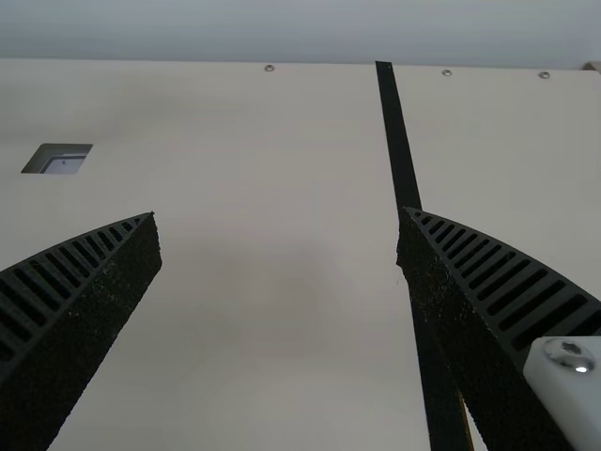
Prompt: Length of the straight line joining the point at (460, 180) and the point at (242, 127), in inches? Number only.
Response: 10.3

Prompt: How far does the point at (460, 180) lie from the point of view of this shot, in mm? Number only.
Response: 400

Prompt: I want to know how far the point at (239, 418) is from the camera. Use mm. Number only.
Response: 254

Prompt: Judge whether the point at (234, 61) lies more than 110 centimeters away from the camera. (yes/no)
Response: no

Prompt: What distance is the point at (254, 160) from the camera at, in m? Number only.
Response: 0.416

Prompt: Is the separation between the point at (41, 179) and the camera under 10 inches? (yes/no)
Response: no

